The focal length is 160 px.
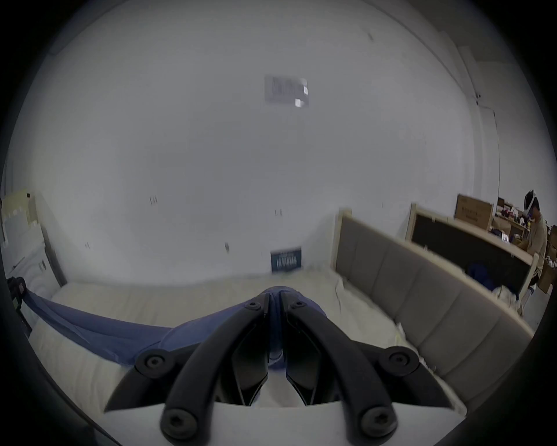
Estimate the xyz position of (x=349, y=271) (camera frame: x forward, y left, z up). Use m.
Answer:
(0.712, -0.333, -0.227)

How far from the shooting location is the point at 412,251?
396 millimetres

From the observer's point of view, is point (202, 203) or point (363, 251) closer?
point (363, 251)

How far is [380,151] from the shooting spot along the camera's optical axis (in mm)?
831

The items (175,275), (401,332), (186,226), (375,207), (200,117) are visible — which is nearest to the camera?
(401,332)

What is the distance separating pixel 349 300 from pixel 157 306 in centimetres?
84.2

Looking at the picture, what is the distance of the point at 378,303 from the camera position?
0.504 metres

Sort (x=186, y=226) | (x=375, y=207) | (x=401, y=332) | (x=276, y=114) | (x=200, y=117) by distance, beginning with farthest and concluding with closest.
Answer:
(x=375, y=207), (x=186, y=226), (x=276, y=114), (x=200, y=117), (x=401, y=332)

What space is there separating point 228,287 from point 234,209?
0.375 meters

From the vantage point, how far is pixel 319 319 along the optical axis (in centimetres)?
7.0

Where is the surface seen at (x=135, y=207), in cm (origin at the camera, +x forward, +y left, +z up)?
(60.3, 69.6, 7.9)

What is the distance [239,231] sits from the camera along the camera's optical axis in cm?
77.5

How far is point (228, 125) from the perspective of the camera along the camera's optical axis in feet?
2.023

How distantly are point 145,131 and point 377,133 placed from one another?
1.253 m

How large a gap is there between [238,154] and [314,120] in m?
0.404

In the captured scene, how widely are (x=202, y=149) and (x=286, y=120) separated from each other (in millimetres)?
403

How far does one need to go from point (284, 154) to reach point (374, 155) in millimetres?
568

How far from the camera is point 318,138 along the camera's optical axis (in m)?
0.728

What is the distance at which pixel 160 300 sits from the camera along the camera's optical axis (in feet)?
1.971

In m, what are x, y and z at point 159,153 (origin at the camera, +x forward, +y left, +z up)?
(0.571, 0.532, 0.312)

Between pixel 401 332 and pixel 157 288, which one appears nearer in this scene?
pixel 401 332

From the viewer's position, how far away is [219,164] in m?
0.662

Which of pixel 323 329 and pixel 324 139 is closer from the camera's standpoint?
pixel 323 329
